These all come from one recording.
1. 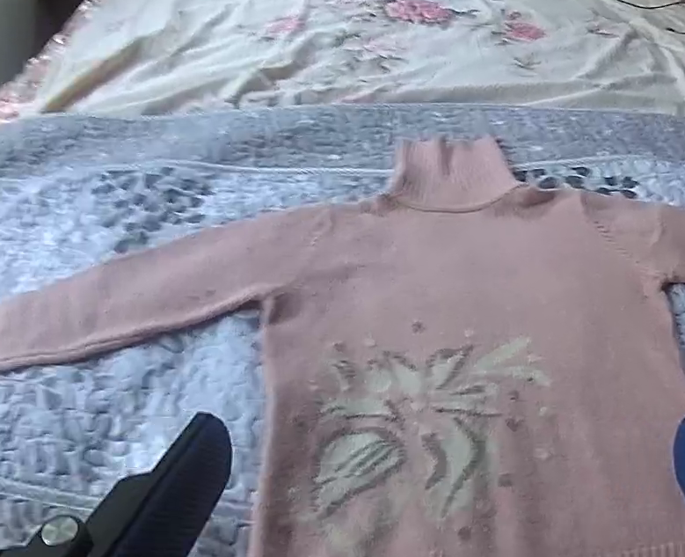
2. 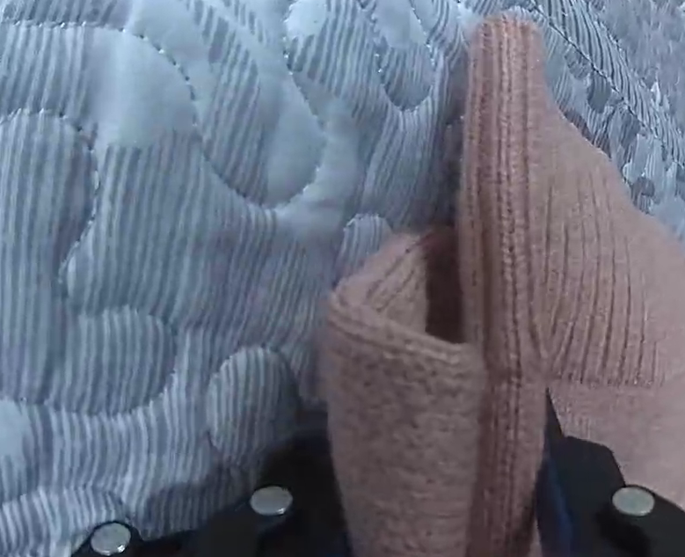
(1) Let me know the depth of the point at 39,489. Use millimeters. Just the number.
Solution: 62
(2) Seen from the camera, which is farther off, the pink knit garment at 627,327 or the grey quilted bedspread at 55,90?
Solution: pink knit garment
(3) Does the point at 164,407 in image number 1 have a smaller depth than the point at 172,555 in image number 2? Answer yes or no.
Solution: No
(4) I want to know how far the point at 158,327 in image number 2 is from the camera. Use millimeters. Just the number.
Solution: 74
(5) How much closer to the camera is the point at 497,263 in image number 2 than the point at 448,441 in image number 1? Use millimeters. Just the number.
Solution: 373
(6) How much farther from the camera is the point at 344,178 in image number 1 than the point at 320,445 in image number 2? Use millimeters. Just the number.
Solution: 663
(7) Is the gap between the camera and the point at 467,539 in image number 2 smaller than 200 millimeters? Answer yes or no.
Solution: Yes
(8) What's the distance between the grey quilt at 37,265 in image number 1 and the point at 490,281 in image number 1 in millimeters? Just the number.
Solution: 577
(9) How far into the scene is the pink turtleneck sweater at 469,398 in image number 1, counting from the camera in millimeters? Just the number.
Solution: 492
